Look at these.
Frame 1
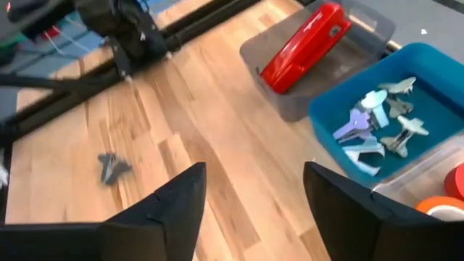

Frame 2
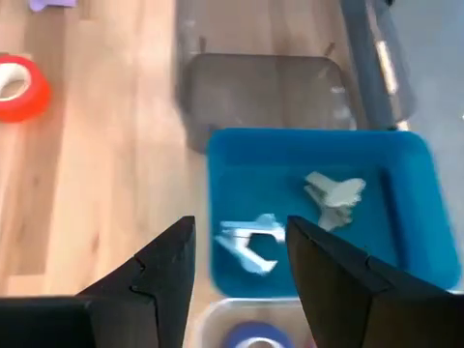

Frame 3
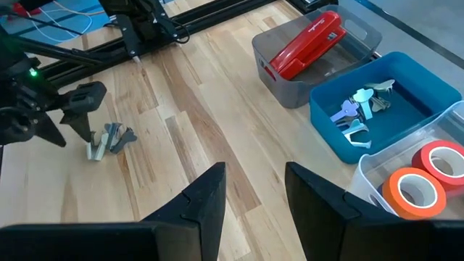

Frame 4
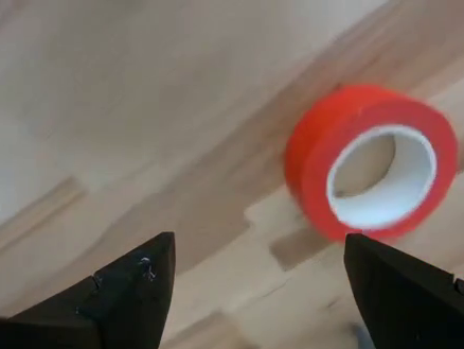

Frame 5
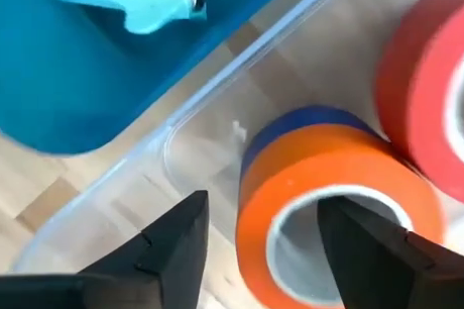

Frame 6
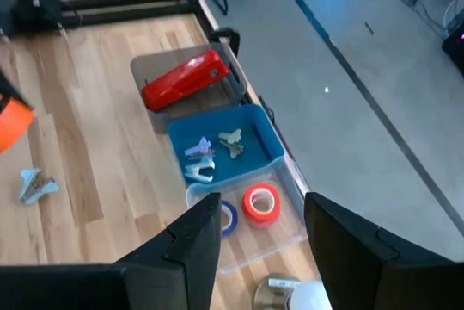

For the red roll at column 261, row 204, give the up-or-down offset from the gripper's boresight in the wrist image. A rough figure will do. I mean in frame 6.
20 cm down
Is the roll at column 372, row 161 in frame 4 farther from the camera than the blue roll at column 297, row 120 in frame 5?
yes
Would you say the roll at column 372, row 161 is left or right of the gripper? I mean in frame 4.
right
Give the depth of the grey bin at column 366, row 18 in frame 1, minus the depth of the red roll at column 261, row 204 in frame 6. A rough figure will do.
-13 cm
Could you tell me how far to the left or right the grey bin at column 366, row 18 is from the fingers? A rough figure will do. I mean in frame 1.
19 cm to the right
